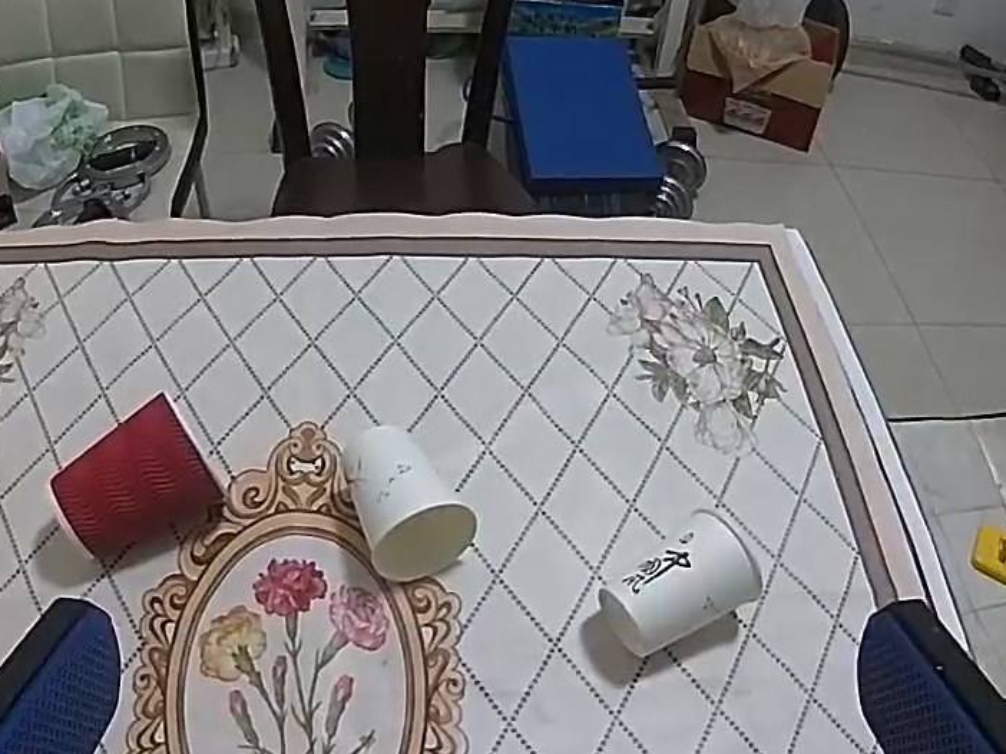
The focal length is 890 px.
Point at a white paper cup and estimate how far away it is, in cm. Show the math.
Location: (420, 528)
Edge pixels: (389, 427), (434, 573)
Size in the image = sqrt((434 - 389)^2 + (573 - 427)^2) = 153 px
Physical size: about 10.2 cm
Depth = focal length * physical size / size in the image = 890 * 10.2 / 153 = 59.3 cm
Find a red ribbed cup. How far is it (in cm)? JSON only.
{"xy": [141, 482], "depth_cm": 53.5}
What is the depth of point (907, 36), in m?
2.59
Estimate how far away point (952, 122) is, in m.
2.46
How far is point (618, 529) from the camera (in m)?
0.61
